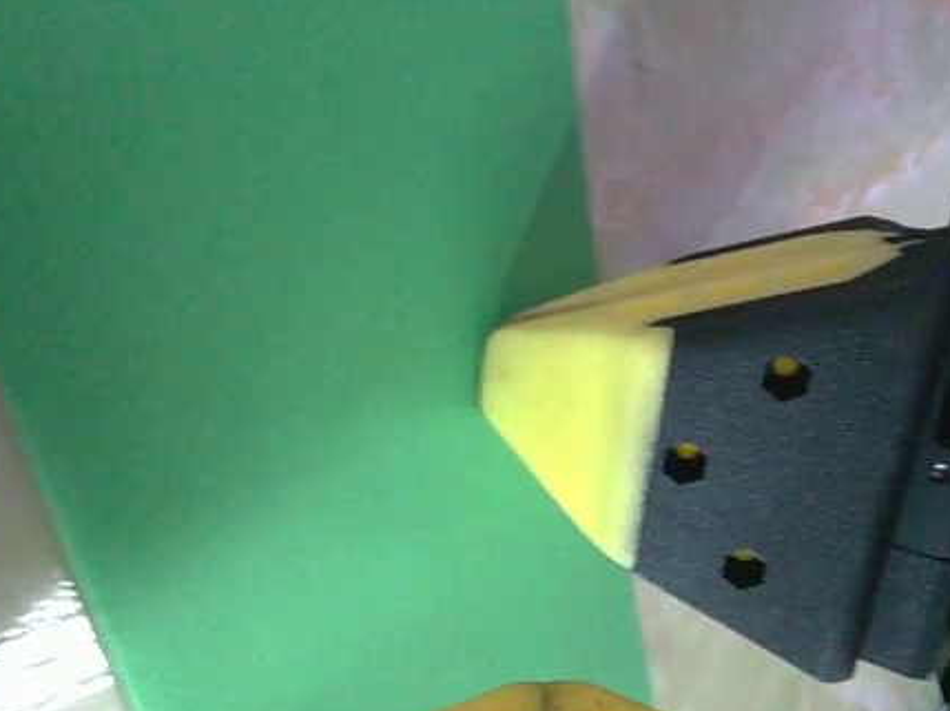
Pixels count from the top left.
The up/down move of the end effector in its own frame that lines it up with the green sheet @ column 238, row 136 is 4.9 centimetres up.
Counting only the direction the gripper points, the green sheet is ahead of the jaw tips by 3.8 centimetres.
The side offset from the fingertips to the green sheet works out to 3.8 centimetres to the left.
